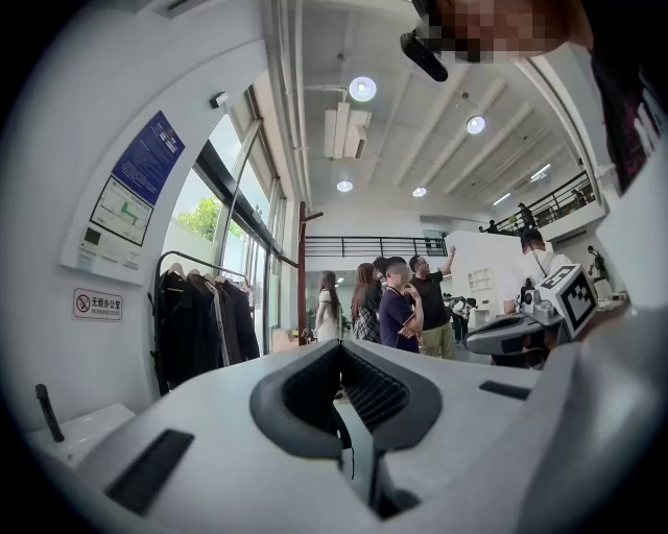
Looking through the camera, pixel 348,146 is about 3.60 m away.
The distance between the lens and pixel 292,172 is 3.86 m.
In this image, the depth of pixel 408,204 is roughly 5.69 m.
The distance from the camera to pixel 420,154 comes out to 4.19 m.
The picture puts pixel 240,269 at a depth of 2.13 m.
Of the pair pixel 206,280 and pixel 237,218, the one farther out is pixel 237,218.
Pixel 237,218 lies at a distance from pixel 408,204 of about 5.92 m.
